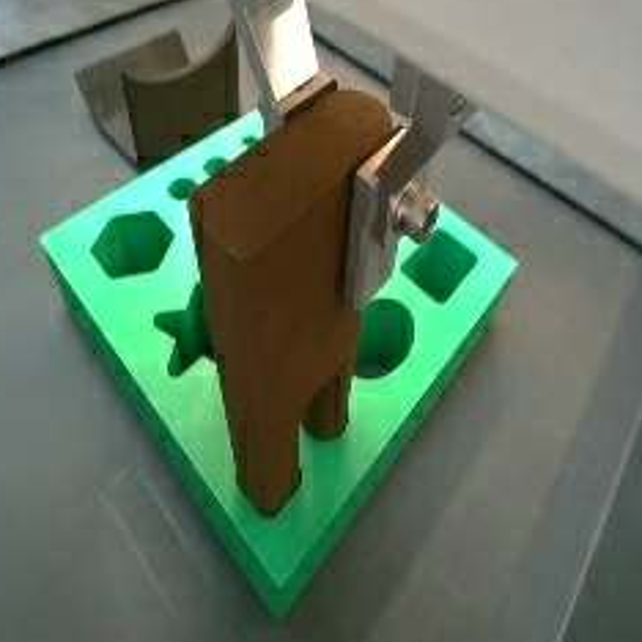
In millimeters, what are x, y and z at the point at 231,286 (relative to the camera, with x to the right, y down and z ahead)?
(-23, -7, 112)

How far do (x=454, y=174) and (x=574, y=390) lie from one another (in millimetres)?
196

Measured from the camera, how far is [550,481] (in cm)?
27.3

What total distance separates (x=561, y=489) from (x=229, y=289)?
0.820 ft

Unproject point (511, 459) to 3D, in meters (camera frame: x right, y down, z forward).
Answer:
(0.122, 0.067, 0.278)

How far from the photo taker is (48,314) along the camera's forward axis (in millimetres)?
300

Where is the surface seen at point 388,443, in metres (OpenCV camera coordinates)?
(0.035, 0.048, 0.225)

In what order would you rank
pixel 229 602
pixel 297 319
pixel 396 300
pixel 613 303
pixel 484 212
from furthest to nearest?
pixel 484 212, pixel 613 303, pixel 396 300, pixel 229 602, pixel 297 319

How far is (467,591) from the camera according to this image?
23.4cm

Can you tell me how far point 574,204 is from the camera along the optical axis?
0.420 metres

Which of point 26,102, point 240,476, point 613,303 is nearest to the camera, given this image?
point 240,476

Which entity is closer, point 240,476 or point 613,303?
point 240,476

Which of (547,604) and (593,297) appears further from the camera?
(593,297)

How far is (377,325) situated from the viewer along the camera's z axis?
0.283m

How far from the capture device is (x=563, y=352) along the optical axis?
328mm

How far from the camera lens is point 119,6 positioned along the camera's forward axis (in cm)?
54.7

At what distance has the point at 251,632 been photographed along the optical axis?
0.699ft

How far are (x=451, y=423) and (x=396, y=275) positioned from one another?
8.3 cm

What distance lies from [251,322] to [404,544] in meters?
0.171

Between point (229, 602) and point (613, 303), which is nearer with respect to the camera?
point (229, 602)

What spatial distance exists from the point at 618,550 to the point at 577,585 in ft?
0.104

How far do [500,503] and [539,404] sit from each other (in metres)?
0.070

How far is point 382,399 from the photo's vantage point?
233 mm
